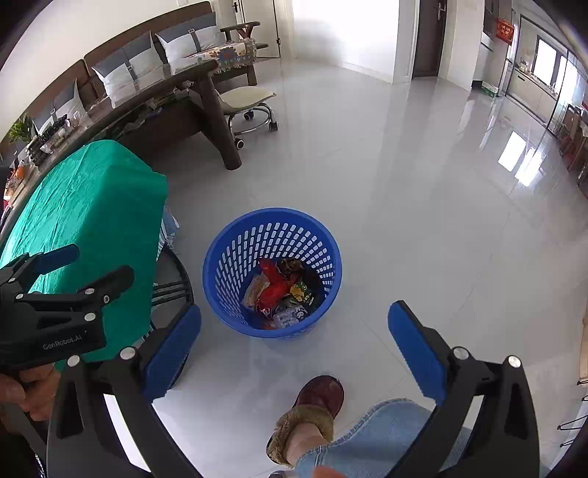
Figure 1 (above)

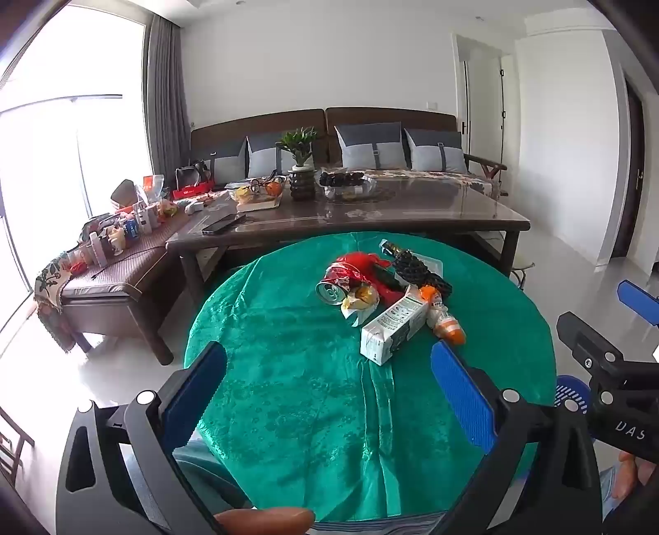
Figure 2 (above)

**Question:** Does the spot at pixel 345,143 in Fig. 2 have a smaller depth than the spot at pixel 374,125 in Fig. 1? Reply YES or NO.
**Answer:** NO

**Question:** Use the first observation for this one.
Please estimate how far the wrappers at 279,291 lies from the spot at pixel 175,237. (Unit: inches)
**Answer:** 18.2

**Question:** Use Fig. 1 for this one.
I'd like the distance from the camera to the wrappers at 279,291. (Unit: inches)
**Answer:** 20.9

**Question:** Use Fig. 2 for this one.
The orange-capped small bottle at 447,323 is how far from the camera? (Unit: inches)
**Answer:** 13.2

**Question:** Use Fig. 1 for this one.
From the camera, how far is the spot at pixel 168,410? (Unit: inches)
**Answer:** 17.2

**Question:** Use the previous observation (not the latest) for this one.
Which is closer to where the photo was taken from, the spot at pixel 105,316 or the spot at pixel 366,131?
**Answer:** spot at pixel 105,316

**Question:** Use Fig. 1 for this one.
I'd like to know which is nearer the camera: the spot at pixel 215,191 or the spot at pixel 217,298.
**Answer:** spot at pixel 217,298

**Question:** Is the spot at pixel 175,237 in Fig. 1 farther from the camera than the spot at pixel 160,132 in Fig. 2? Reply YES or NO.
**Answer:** NO

